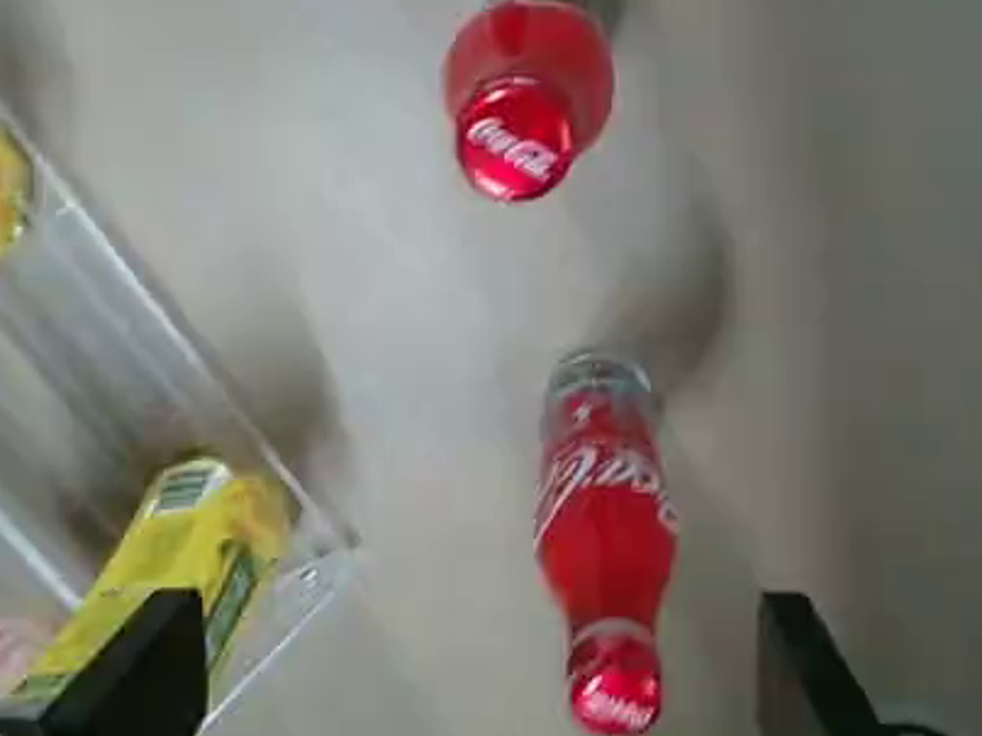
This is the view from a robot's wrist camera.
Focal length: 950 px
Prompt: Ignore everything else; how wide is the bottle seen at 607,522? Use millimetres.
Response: ~48mm

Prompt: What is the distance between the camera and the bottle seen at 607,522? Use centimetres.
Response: ~32.8cm

